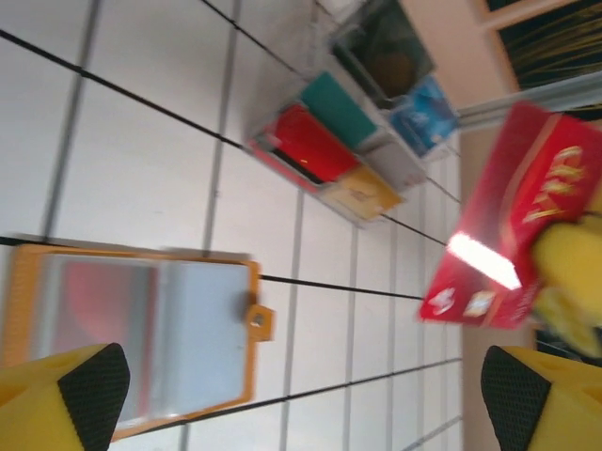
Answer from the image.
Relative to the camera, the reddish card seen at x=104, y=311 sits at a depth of 19.9 centimetres.
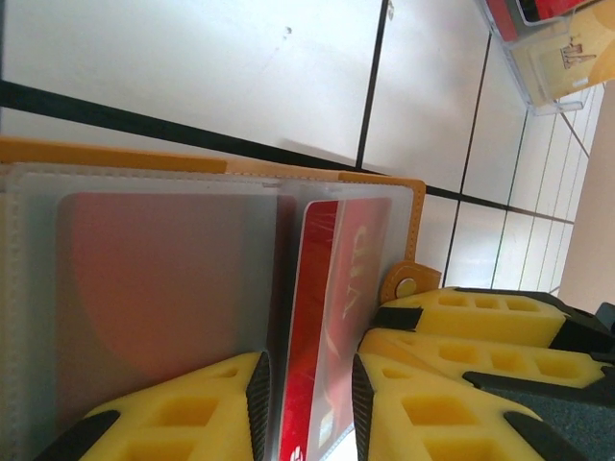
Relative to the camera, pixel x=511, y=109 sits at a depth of 24.4 centimetres.
